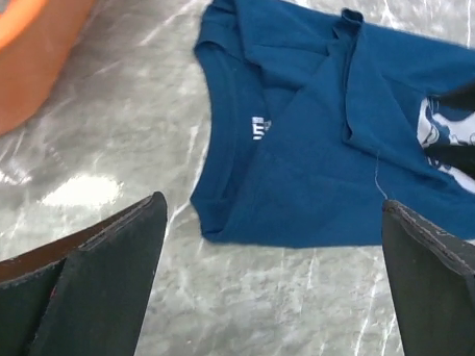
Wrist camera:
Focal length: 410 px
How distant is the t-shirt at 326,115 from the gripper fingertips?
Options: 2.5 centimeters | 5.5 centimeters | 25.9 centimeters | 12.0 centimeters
25.9 centimeters
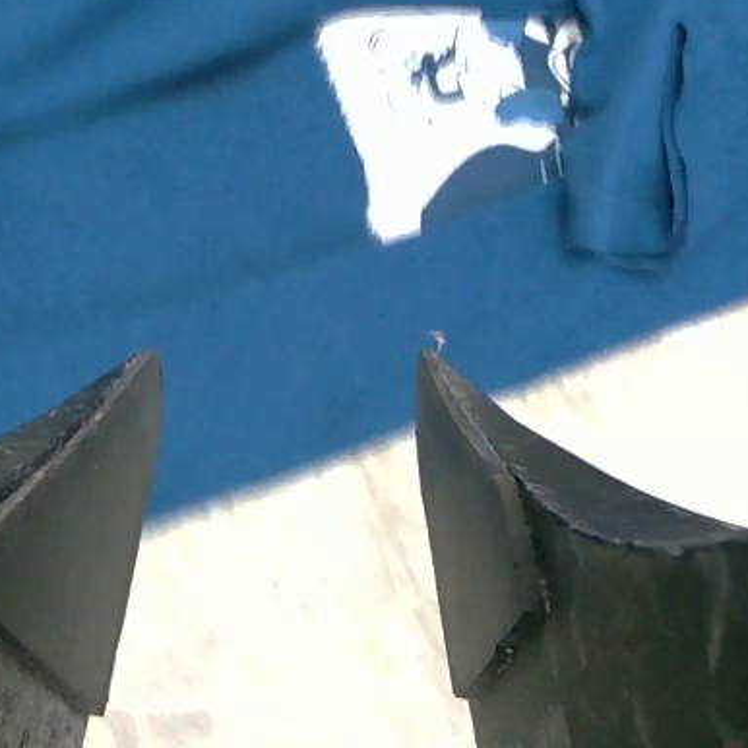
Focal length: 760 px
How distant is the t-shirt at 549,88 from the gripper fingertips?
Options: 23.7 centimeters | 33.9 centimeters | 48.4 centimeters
23.7 centimeters
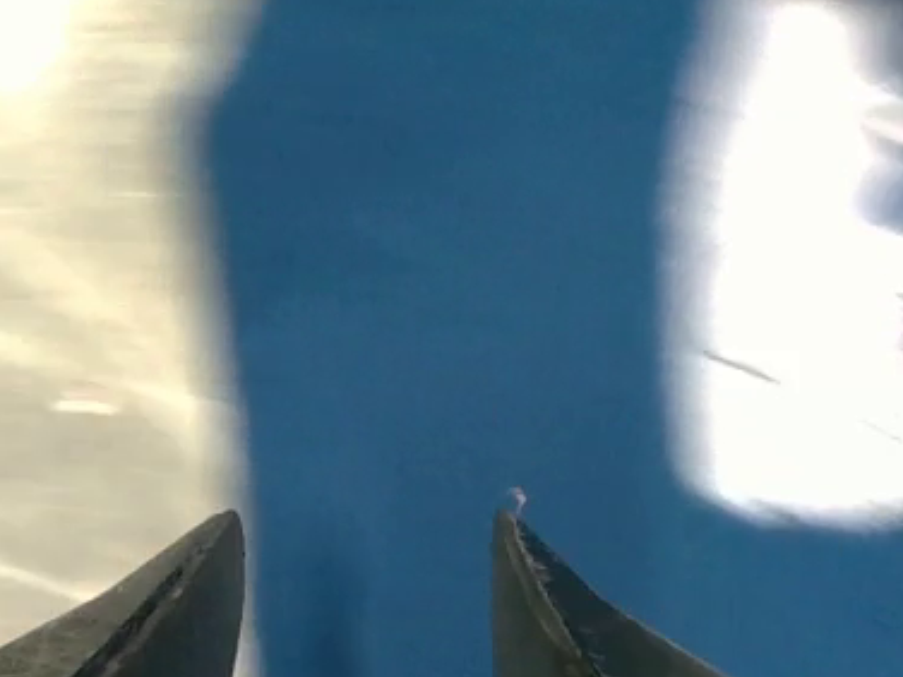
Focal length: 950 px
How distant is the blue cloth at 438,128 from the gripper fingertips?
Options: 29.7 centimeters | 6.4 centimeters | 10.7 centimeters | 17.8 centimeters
10.7 centimeters
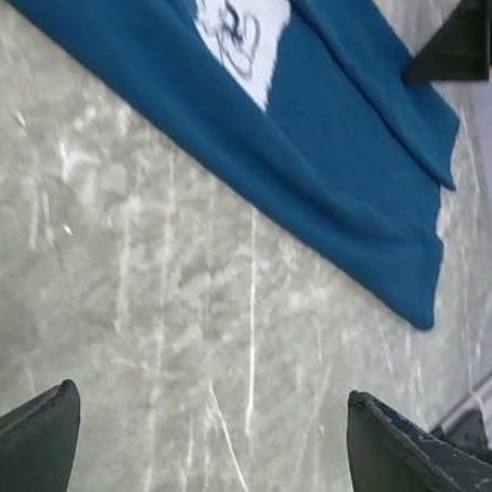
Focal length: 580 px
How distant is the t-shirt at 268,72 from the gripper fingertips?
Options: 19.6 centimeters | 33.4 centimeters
33.4 centimeters
